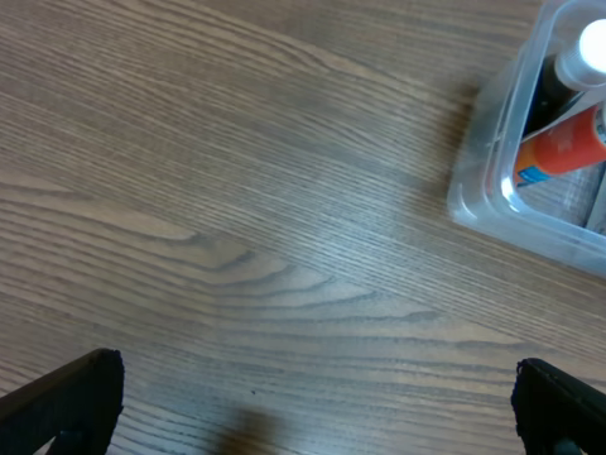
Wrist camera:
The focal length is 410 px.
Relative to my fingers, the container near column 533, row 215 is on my right.
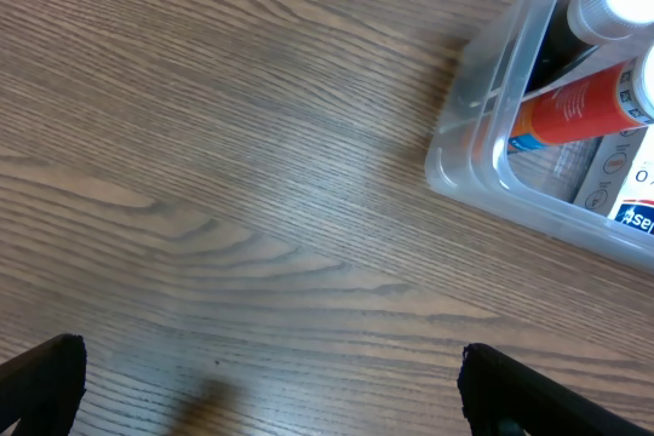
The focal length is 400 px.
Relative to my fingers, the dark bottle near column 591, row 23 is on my right.
